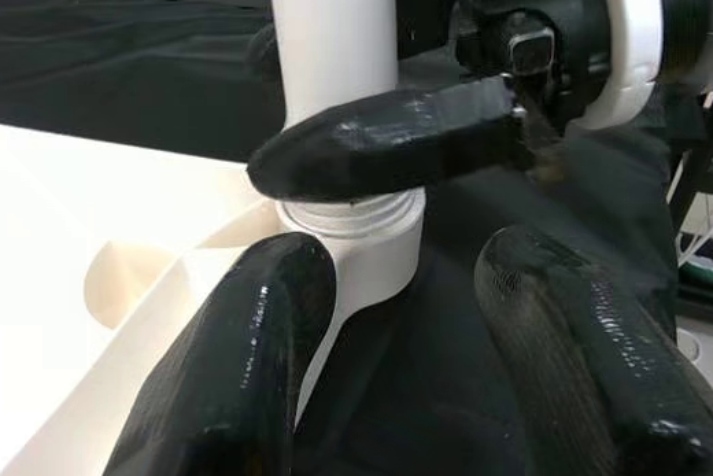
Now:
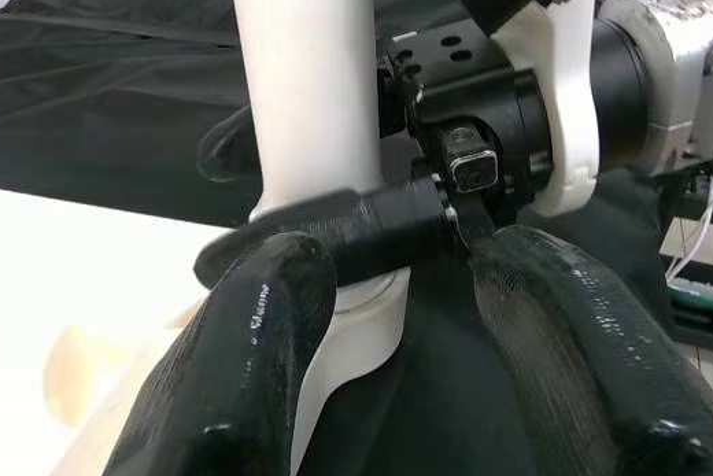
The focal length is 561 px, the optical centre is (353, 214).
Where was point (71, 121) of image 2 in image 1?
[105, 74]
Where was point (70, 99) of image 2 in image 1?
[103, 55]
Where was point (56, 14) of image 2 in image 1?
out of view
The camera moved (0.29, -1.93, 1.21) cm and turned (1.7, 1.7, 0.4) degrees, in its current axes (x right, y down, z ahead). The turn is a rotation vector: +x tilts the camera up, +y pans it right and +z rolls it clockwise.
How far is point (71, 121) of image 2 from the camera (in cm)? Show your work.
Same point in image 1: (105, 74)
Lens distortion: small
With the camera's turn undone = (105, 74) rotated by (-1.7, -1.7, -0.4) degrees = (86, 92)
Shift in y = 92 - 121 = -29 px
Pixels from centre = 92 - 214 = -122 px
Depth = (focal length * move down - pixels from centre * move ahead) / shift = (561 * (-1.93) - (-122) * 1.21) / (-29) = (-1082.73 - (-147.62)) / (-29) = -935.11 / (-29) = 32.2 cm
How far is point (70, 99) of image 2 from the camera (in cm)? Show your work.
Same point in image 1: (103, 55)
Lens distortion: small
With the camera's turn undone = (103, 55) rotated by (-1.7, -1.7, -0.4) degrees = (84, 73)
Shift in y = 73 - 99 = -26 px
Pixels from centre = 73 - 214 = -141 px
Depth = (focal length * move down - pixels from centre * move ahead) / shift = (561 * (-1.93) - (-141) * 1.21) / (-26) = (-1082.73 - (-170.61)) / (-26) = -912.12 / (-26) = 35.1 cm
